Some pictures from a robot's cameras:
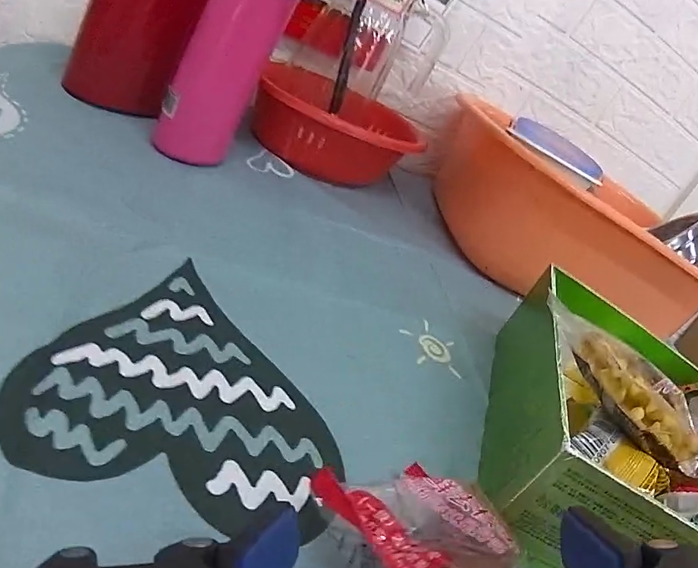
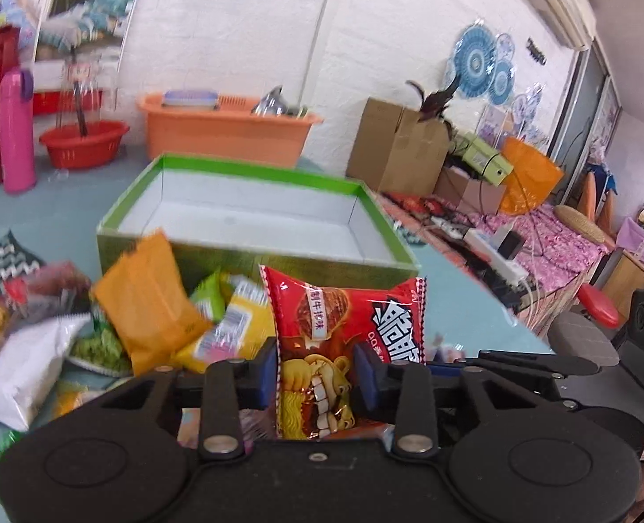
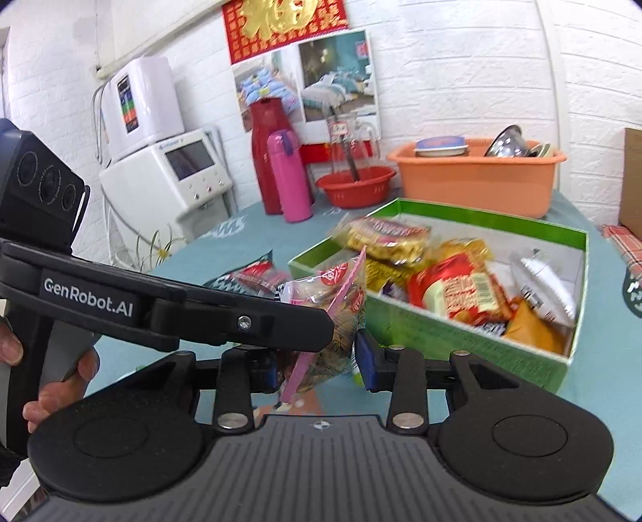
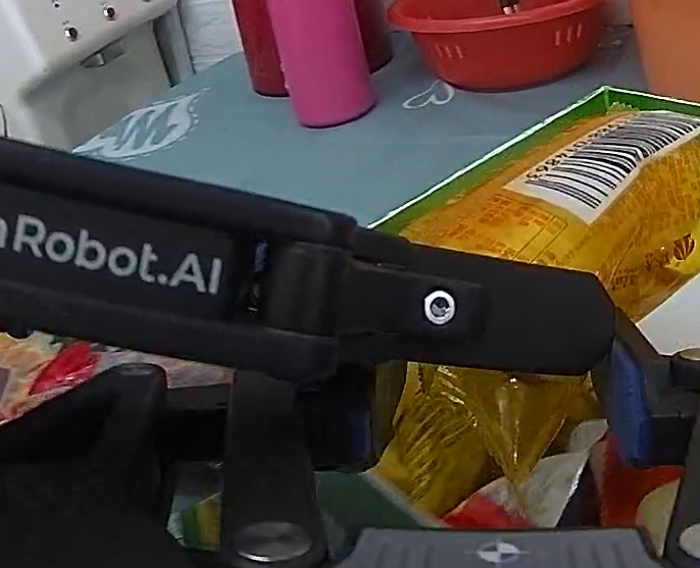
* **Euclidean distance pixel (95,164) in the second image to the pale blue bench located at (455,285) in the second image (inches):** 24.3
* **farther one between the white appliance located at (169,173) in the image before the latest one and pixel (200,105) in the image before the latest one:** pixel (200,105) in the image before the latest one
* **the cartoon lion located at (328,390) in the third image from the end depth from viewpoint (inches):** 5.5
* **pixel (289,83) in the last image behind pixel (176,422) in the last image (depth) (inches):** 18.5
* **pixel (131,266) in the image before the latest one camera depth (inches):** 39.5
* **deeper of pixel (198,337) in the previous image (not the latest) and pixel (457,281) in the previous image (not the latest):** pixel (457,281) in the previous image (not the latest)
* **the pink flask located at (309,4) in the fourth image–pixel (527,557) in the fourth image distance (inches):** 20.0
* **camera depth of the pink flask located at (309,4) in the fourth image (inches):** 20.3
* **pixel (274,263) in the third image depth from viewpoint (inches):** 19.3
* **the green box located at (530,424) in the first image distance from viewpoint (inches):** 9.6
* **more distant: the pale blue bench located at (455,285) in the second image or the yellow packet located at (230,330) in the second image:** pale blue bench
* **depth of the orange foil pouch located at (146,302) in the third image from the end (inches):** 7.7
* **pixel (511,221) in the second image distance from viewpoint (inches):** 43.4
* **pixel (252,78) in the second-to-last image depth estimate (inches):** 27.9
